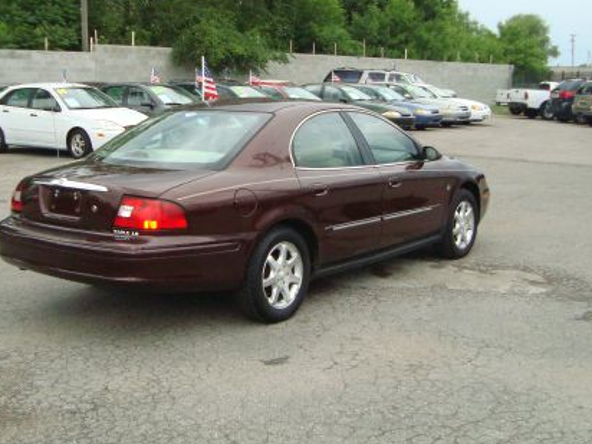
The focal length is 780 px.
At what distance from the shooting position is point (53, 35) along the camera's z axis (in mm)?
27950

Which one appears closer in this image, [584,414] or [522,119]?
[584,414]

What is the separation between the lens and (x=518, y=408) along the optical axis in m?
4.18

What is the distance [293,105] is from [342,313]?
5.30 feet

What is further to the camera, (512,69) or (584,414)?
(512,69)

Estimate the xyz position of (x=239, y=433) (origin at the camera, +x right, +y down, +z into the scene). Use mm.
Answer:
(-272, 1000, 3778)

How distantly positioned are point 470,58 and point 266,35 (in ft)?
74.8

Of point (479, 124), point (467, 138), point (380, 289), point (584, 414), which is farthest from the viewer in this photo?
point (479, 124)

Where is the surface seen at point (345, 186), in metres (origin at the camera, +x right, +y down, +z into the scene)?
(0.36, -0.27, 5.77)

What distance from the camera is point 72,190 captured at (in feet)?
16.3

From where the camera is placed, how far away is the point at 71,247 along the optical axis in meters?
4.83

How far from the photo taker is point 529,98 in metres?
34.5

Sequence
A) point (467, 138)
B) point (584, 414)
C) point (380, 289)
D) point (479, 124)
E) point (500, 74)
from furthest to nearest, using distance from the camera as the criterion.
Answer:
point (500, 74) → point (479, 124) → point (467, 138) → point (380, 289) → point (584, 414)

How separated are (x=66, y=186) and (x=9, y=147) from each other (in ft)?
41.4

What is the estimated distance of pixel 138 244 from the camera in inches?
185

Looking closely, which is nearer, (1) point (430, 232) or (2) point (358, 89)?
(1) point (430, 232)

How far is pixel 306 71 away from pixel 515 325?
106 ft

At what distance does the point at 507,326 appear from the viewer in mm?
5464

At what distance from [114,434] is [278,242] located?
1.91m

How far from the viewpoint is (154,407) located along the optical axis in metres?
4.03

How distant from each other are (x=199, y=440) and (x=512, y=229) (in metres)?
6.05

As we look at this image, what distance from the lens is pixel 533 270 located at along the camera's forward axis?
7.06 meters

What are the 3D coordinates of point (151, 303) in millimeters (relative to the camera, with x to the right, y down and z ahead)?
(-1060, 600, 5735)
